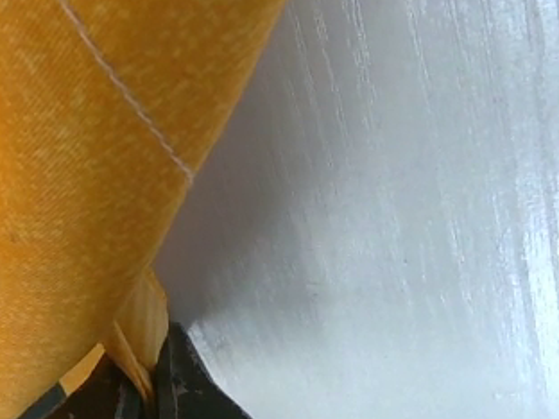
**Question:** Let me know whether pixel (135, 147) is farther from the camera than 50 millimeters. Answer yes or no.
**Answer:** Yes

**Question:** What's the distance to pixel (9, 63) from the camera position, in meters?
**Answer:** 0.091 meters, roughly.

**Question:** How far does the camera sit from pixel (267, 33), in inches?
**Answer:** Its depth is about 3.9 inches.

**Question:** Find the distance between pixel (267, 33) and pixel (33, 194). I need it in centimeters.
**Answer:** The distance is about 4.2 centimeters.

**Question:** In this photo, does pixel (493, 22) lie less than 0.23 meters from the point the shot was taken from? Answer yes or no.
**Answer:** Yes

